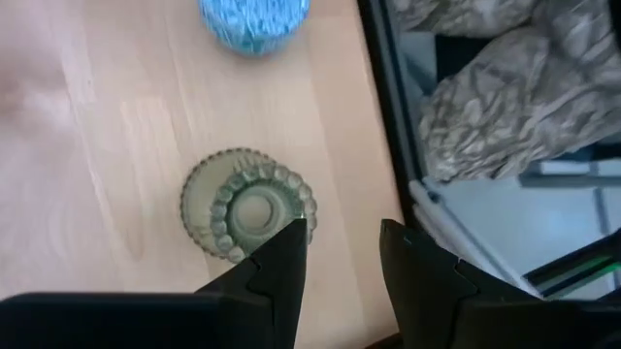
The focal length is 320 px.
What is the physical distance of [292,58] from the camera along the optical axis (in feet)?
0.705

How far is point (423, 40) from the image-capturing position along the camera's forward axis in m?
0.251

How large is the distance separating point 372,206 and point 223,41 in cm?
14.8

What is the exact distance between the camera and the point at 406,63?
0.792 feet

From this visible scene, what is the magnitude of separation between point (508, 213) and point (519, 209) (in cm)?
1.5

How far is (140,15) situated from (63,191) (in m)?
0.110

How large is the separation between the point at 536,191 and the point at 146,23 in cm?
34.6

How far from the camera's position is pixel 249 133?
204 millimetres

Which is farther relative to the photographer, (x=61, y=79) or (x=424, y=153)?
(x=424, y=153)

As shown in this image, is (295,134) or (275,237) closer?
(275,237)

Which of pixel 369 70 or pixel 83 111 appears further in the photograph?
pixel 369 70

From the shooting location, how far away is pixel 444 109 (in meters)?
0.248

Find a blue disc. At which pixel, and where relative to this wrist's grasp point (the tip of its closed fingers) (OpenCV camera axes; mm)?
(255,22), offset (-42, -104, 62)

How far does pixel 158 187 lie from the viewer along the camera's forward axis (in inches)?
7.27

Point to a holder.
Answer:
(246, 206)

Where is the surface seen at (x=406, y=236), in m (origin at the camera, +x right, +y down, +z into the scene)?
(0.026, 0.016, 0.089)

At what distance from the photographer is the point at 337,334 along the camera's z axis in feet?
0.722

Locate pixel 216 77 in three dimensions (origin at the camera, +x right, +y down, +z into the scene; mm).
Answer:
(-61, -64, 198)

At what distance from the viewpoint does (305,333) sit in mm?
212
